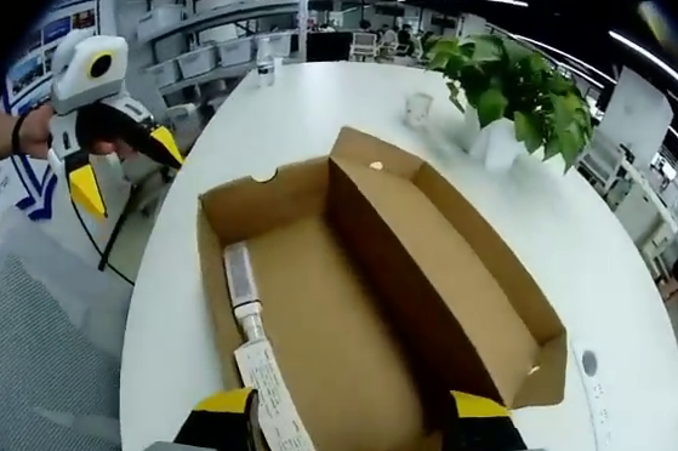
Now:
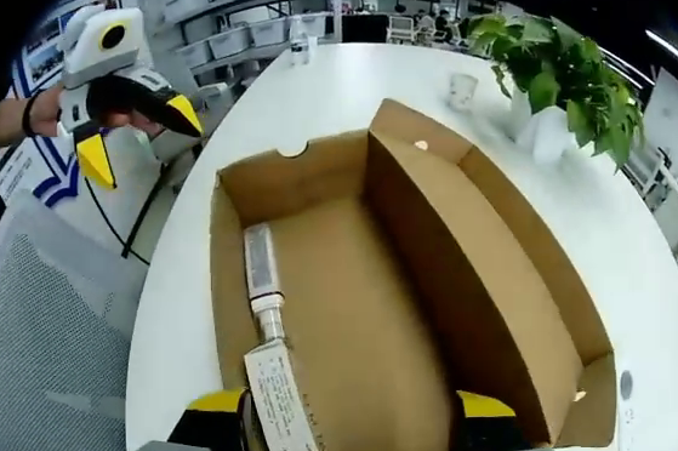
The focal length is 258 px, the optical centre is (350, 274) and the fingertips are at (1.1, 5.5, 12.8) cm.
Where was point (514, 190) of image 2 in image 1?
[463, 201]
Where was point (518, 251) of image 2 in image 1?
[468, 252]
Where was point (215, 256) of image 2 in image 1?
[204, 274]
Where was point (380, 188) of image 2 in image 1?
[341, 207]
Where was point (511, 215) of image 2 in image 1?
[460, 222]
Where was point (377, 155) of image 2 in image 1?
[338, 179]
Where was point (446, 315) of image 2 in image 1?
[406, 313]
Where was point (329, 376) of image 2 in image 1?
[306, 369]
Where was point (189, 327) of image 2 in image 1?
[178, 338]
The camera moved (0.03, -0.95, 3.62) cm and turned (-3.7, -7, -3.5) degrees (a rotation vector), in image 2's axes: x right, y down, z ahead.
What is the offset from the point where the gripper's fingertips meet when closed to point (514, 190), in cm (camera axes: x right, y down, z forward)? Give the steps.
Same point in image 1: (463, 201)
Lens distortion: too large to triangulate
Depth by eye ~ 24.0 cm
Right of the camera ~ 18.9 cm
Down from the camera ~ -9.6 cm
From the fingertips = (right, down, depth) - fingertips = (18.9, -9.6, 24.0) - (1.1, 5.5, 12.8) = (17.8, -15.1, 11.2) cm
Would the fingertips close on that exact spot? no
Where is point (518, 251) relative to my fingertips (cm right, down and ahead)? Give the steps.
Same point in image 1: (468, 252)
Lens distortion: too large to triangulate
Depth by eye ~ 22.5 cm
Right of the camera ~ 17.4 cm
Down from the camera ~ -2.4 cm
From the fingertips = (right, down, depth) - fingertips = (17.4, -2.4, 22.5) - (1.1, 5.5, 12.8) = (16.3, -7.9, 9.7) cm
Would the fingertips close on that exact spot? no
